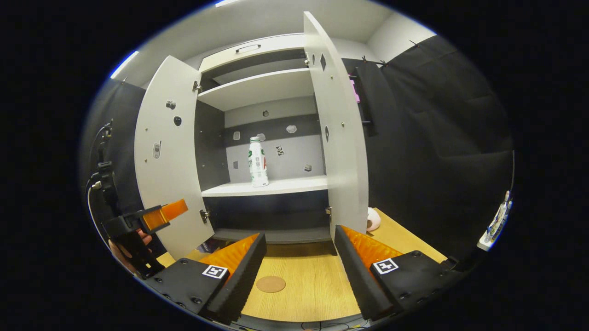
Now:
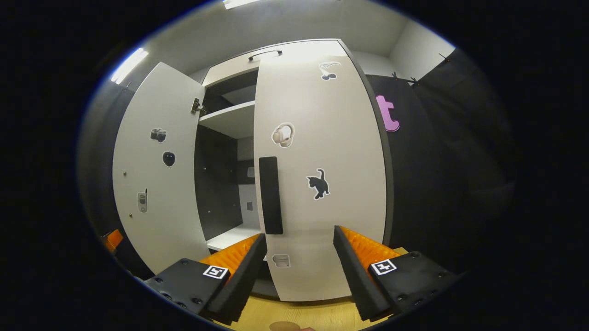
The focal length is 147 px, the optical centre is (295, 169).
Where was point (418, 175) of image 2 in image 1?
[382, 140]
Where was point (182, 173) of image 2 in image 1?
[186, 131]
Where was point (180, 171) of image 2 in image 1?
[185, 130]
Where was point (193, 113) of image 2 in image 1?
[193, 91]
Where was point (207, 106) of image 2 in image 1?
[203, 86]
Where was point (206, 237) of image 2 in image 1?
[201, 188]
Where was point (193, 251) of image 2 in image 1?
[190, 198]
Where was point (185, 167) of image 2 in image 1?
[188, 128]
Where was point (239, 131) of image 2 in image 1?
[227, 105]
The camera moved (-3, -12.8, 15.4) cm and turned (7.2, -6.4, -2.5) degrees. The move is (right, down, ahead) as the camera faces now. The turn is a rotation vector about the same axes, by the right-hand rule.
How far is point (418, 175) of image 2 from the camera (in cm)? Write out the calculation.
In image 1: (382, 140)
Lens distortion: too large to triangulate
Depth by eye ≈ 62.6 cm
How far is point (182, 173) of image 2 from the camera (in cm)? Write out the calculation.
In image 1: (186, 131)
Lens distortion: too large to triangulate
Depth by eye ≈ 33.2 cm
